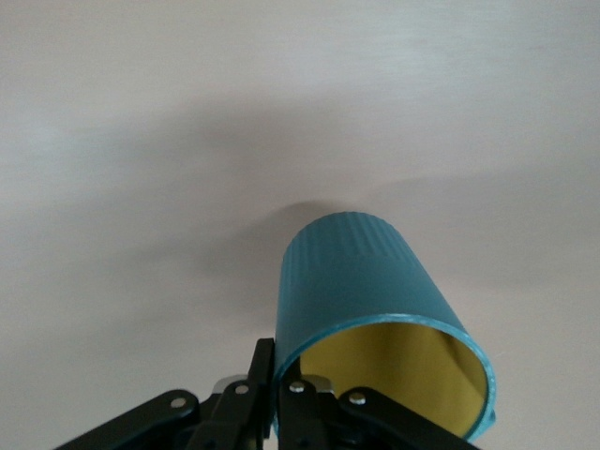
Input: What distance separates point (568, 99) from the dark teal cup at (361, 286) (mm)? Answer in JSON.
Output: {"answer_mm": 186}
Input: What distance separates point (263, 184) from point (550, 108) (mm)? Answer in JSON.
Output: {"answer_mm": 183}
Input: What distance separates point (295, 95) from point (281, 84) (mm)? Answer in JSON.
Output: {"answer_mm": 10}
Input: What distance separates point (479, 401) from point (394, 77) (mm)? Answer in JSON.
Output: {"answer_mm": 175}
